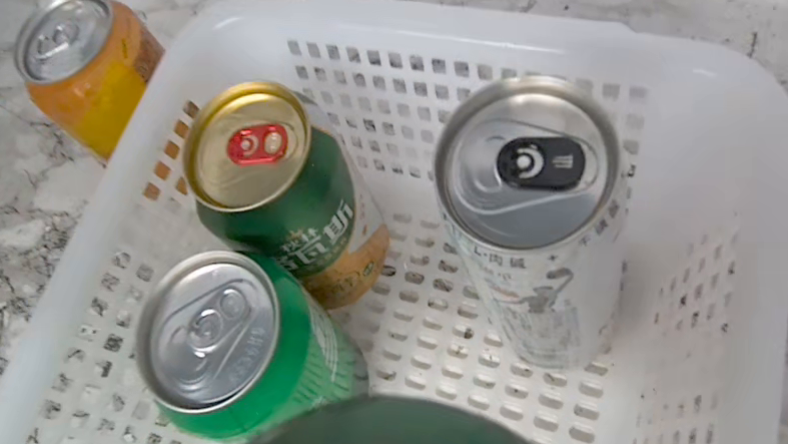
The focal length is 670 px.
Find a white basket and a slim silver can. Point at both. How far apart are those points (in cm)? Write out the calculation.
White basket: pixel (656, 425), depth ~ 26.1 cm
Slim silver can: pixel (529, 166), depth ~ 19.6 cm
Offset in the image plane ~ 11.1 cm
Depth offset = 26.1 - 19.6 = 6.5 cm
Total distance = sqrt(offset in the image plane**2 + depth offset**2) = sqrt(11.1**2 + 6.5**2) = 12.9 cm
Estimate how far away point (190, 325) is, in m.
0.24
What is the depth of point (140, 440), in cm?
30.5
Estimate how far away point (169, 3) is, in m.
0.48
